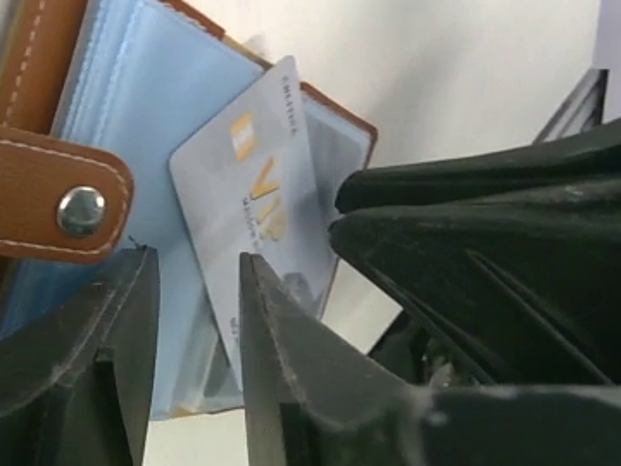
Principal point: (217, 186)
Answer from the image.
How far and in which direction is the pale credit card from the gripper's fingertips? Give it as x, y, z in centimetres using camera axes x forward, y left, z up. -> (2.6, -1.3, 1.6)
